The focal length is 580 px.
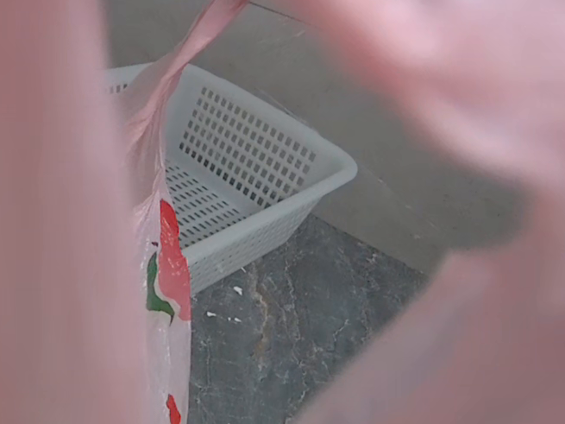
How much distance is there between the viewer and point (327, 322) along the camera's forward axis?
57.4 cm

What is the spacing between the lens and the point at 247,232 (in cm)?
46.9

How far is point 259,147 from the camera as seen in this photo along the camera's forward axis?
66.3cm

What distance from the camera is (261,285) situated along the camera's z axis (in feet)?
1.915

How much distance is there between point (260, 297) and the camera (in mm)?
570

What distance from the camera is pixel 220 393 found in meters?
0.461

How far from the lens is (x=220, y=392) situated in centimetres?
46.3
